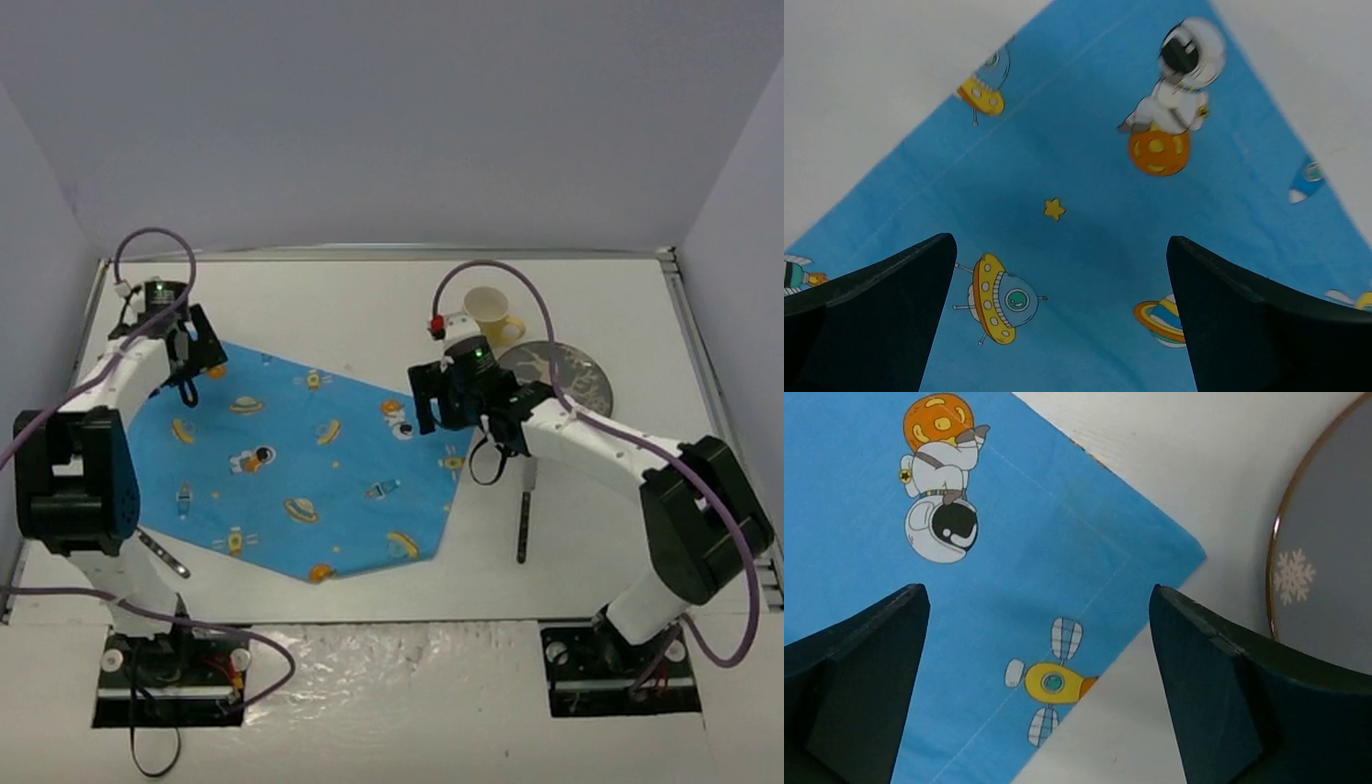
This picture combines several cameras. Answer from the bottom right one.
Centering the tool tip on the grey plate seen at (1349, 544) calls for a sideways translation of 0.144 m right.
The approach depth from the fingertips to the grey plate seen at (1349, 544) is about 0.049 m.
